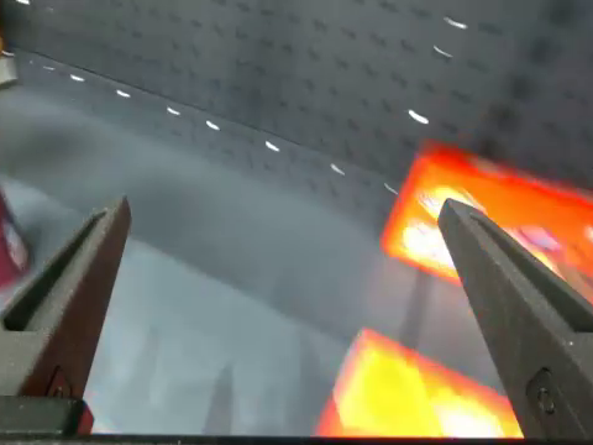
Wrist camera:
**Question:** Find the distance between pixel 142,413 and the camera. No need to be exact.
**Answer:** around 0.25 metres

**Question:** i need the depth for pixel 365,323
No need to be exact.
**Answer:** around 0.34 metres

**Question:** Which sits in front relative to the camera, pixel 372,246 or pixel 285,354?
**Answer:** pixel 285,354

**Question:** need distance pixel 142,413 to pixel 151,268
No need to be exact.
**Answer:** around 0.13 metres

